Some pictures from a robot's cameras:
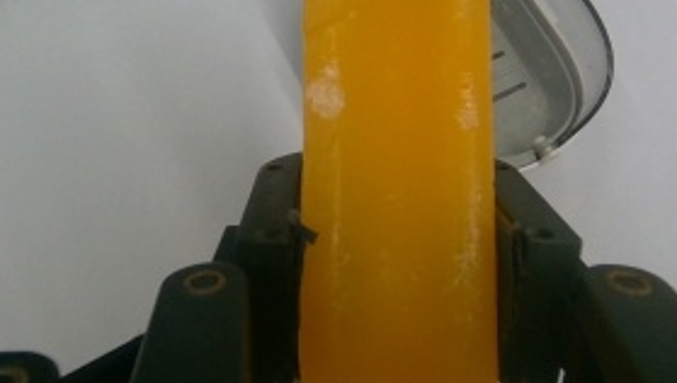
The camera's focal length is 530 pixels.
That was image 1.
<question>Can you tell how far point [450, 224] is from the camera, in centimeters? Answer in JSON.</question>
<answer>{"answer_cm": 8.0}</answer>
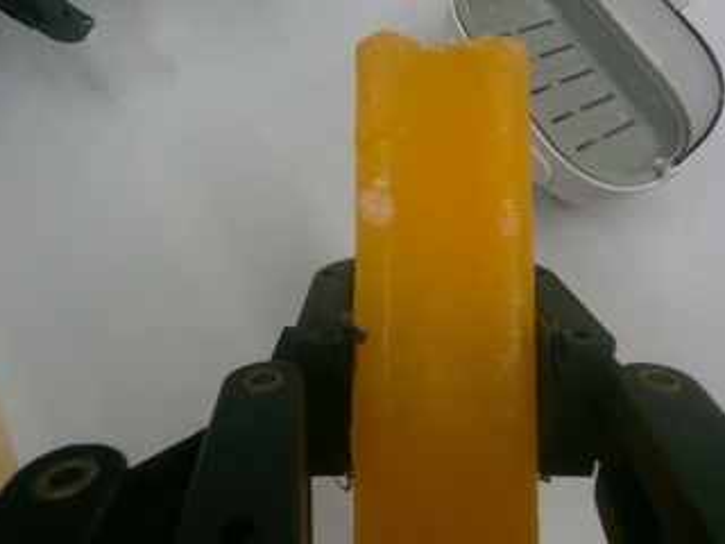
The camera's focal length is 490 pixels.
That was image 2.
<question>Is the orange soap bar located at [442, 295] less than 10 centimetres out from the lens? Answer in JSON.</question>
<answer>{"answer": true}</answer>
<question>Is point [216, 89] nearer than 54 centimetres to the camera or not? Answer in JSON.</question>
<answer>{"answer": true}</answer>
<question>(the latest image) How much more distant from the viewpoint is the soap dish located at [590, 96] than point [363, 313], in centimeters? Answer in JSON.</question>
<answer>{"answer_cm": 13.6}</answer>
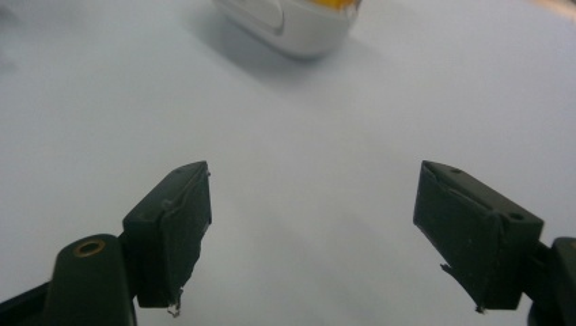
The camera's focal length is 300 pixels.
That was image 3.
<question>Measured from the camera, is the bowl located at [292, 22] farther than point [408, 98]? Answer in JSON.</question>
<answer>{"answer": false}</answer>
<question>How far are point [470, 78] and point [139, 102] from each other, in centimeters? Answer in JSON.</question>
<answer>{"answer_cm": 26.4}</answer>
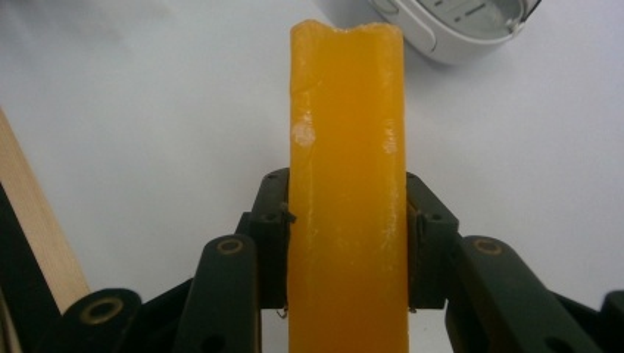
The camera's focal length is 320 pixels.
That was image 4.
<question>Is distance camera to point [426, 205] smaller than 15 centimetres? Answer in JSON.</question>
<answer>{"answer": true}</answer>
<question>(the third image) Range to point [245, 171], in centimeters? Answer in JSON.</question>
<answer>{"answer_cm": 19.7}</answer>
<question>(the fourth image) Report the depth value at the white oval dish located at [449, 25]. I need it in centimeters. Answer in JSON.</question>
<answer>{"answer_cm": 18.3}</answer>
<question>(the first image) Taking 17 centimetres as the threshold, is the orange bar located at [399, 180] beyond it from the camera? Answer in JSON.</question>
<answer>{"answer": false}</answer>
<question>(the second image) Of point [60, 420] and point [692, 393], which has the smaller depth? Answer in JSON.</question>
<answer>{"answer": "point [692, 393]"}</answer>
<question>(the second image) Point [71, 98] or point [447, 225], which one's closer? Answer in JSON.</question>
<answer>{"answer": "point [447, 225]"}</answer>
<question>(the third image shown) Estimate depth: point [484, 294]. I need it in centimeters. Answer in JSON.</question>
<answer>{"answer_cm": 7.0}</answer>
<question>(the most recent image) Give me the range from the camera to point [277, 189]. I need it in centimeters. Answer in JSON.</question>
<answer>{"answer_cm": 9.1}</answer>
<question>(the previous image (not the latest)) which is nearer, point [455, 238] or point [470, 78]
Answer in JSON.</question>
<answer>{"answer": "point [455, 238]"}</answer>
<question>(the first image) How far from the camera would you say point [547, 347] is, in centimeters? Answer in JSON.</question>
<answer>{"answer_cm": 7.9}</answer>
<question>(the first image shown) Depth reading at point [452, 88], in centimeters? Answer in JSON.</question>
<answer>{"answer_cm": 8.1}</answer>
